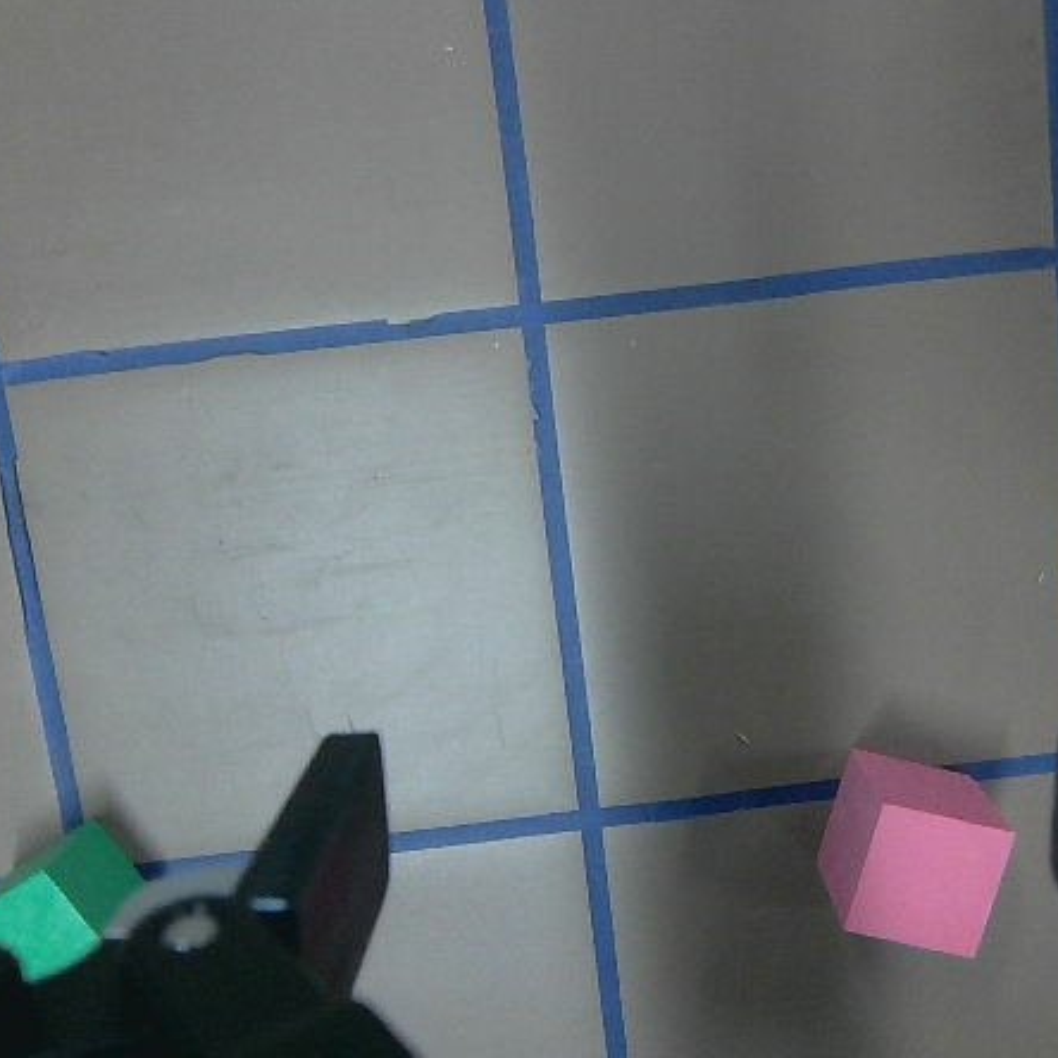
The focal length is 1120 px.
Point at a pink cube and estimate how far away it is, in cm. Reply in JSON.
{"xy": [918, 851], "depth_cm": 47.4}
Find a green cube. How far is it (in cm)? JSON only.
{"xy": [63, 894], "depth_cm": 47.4}
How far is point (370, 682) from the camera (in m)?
0.515
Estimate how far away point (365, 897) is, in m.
0.135
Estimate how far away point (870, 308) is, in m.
0.498
